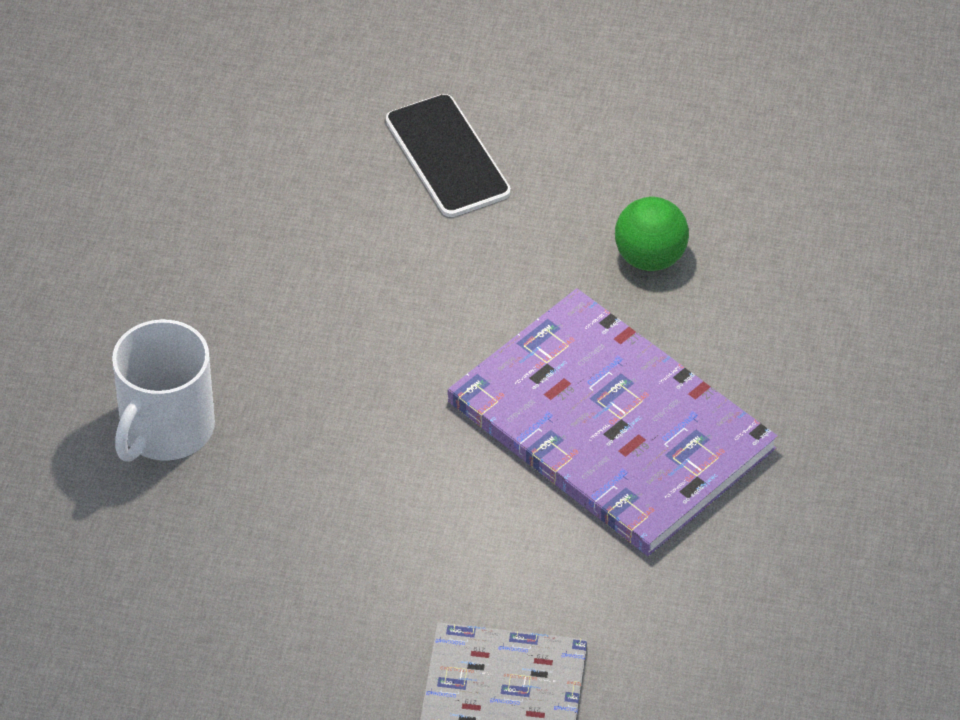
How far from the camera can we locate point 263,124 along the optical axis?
3236 mm

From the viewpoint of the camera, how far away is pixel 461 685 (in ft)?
9.264

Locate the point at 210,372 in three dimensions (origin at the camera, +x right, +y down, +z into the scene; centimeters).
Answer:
(-23.0, 1.1, 295.8)

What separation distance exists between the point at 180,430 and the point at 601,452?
360 mm

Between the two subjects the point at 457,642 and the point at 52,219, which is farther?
the point at 52,219

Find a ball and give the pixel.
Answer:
(651, 233)

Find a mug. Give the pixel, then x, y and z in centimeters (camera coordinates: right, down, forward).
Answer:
[162, 391], at (-26.7, 2.6, 291.3)

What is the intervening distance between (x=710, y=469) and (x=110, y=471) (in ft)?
1.686

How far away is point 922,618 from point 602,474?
11.70 inches

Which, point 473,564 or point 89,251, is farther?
point 89,251

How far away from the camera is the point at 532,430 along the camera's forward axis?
2.982m

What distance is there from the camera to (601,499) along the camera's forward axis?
2935mm

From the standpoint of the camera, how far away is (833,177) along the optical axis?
3196 mm

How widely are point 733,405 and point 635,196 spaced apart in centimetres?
27.2

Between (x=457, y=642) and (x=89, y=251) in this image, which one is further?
(x=89, y=251)

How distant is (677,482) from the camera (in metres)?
2.947

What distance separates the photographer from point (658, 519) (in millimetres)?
2922

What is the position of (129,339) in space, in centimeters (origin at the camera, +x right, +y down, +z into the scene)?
(-29.9, -1.8, 295.9)

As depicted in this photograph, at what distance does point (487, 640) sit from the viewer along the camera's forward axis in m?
2.852
